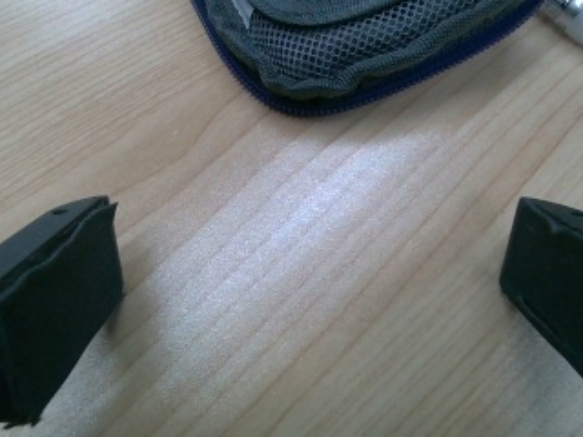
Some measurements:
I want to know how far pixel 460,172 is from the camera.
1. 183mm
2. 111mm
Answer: 2.
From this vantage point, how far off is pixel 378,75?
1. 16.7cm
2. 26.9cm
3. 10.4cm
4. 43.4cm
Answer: 3.
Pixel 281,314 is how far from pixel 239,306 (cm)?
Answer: 1.0cm.
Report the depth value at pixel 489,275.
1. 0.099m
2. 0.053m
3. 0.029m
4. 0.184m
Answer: 1.
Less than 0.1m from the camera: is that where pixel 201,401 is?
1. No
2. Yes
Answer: 2.
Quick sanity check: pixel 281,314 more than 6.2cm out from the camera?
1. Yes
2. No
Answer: 1.
